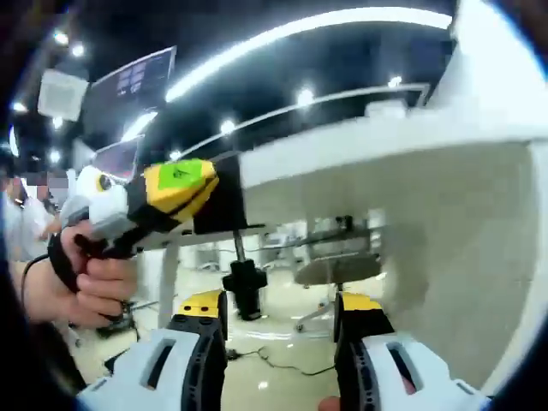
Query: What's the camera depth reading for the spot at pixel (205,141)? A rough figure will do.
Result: 3.6 m
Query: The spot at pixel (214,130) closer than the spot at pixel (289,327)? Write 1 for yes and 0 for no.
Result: 0
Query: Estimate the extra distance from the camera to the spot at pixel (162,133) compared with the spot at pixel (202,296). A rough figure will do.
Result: 2.9 m
